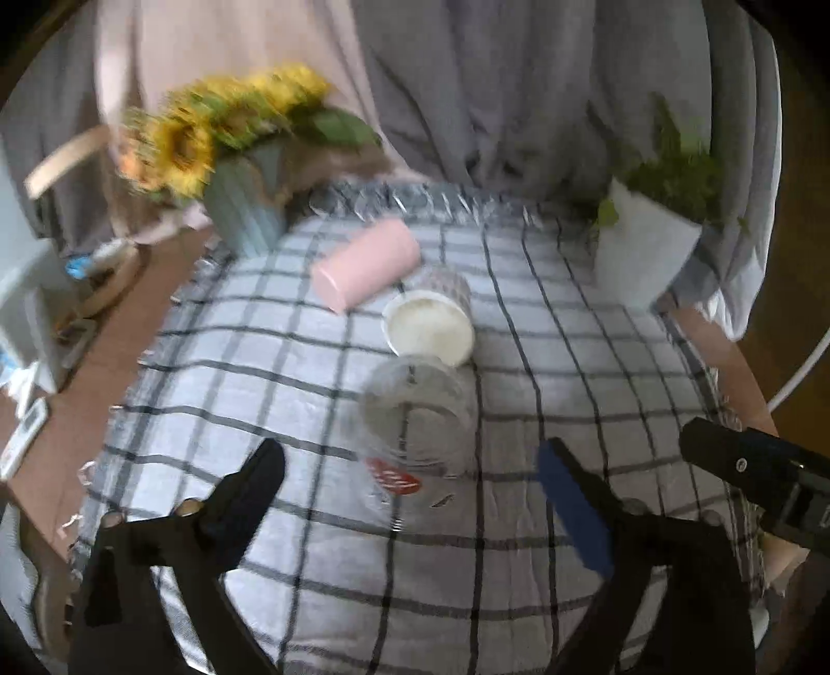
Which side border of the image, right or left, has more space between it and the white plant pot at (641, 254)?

left

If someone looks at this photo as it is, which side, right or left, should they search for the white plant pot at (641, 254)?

right

